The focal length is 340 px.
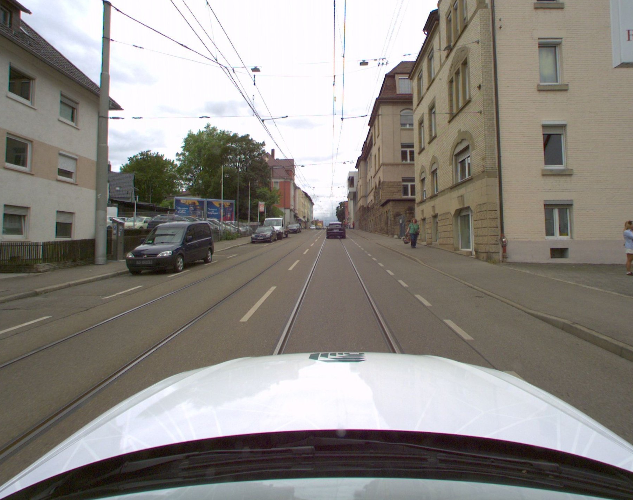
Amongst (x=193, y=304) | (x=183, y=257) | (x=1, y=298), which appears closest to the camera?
(x=193, y=304)

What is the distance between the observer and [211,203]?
45.5 meters

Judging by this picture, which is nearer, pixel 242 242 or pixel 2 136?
pixel 2 136

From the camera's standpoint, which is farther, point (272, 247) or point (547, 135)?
point (272, 247)

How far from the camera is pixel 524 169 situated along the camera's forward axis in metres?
12.2

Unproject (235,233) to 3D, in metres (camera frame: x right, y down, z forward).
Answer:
(-7.63, -1.65, 32.62)

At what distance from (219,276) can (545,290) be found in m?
8.50

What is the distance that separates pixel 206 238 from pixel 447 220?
11269 mm

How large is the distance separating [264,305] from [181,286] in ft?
11.1

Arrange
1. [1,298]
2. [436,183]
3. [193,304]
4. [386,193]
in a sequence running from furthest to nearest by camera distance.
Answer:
[386,193] > [436,183] > [1,298] > [193,304]

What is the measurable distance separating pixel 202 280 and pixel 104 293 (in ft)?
7.81

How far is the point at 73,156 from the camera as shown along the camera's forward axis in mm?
17503

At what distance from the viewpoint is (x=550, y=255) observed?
12.2 metres

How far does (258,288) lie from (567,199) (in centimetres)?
1170

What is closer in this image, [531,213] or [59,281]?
[59,281]

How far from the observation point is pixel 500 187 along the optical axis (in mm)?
12204

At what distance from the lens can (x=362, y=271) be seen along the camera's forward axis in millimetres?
10873

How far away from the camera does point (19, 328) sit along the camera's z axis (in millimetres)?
5596

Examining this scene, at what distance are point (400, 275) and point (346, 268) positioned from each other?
2.15 m

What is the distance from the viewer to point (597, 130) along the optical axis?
471 inches

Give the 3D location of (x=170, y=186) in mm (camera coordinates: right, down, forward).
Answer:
(-28491, -12481, 67202)

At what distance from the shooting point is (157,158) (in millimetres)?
65470

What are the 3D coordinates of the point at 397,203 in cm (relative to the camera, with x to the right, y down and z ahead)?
(797, -450, 3248)
